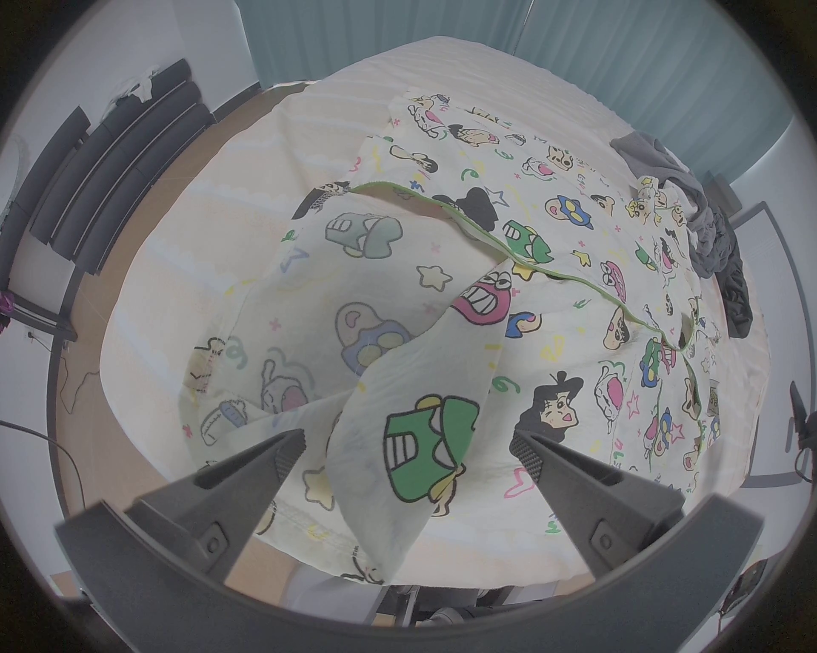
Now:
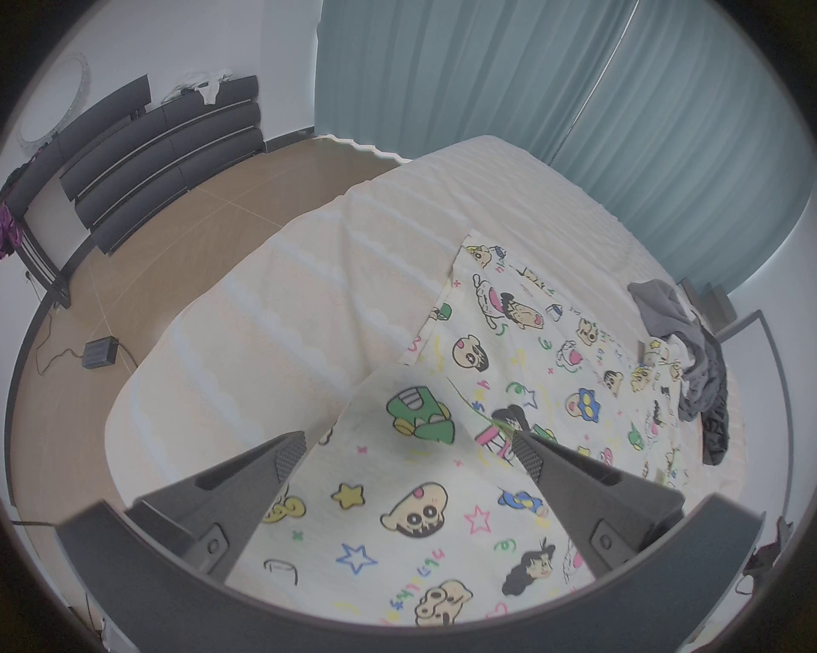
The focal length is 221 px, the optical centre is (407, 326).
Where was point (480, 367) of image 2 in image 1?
[427, 170]
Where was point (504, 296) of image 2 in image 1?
[453, 127]
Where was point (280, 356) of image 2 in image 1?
[230, 207]
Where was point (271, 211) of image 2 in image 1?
hidden
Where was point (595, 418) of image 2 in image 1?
[587, 225]
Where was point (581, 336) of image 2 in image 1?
[553, 161]
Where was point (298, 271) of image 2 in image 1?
[245, 153]
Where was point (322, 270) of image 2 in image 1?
[265, 145]
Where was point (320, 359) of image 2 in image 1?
[264, 197]
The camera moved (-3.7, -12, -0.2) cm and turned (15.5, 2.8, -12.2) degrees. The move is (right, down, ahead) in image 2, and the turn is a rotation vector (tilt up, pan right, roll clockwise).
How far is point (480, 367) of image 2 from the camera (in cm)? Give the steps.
Same point in image 1: (427, 170)
Lens distortion: too large to triangulate
Depth by eye ≈ 20.0 cm
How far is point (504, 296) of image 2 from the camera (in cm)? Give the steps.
Same point in image 1: (453, 127)
Lens distortion: too large to triangulate
Depth by eye ≈ 25.8 cm
